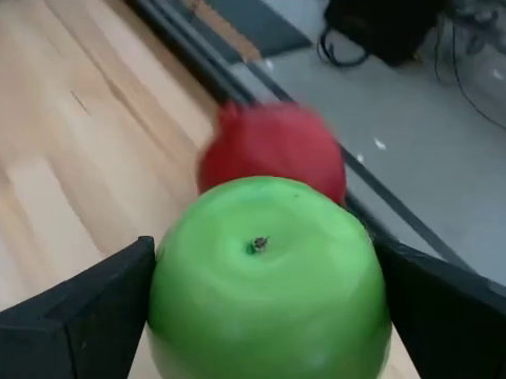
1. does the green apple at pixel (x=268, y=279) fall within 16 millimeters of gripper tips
Nope
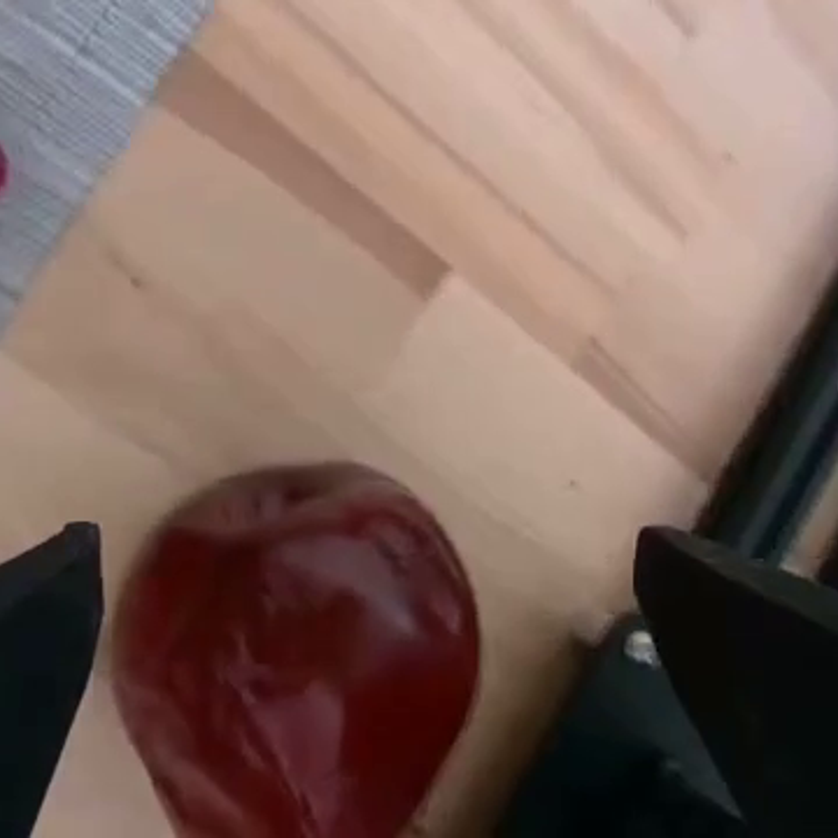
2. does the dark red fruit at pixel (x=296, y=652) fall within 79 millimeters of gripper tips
Yep
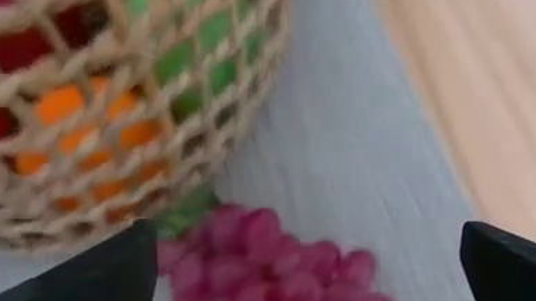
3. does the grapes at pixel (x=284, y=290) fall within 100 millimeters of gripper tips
Yep
